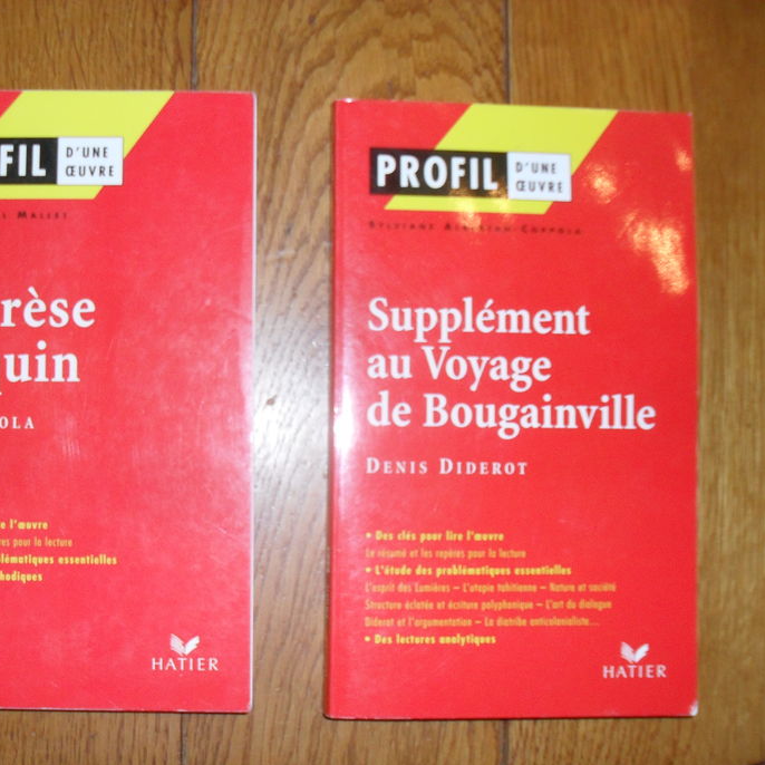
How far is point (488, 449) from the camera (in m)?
0.331
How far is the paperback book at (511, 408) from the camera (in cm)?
33.5
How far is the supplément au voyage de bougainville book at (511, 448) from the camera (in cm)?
33.5
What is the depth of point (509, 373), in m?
0.331
